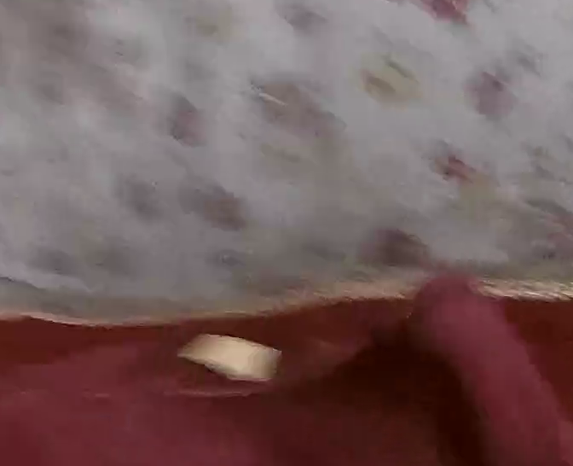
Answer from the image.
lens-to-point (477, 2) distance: 8 inches
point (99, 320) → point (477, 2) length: 13 inches
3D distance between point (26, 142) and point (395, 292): 11 inches
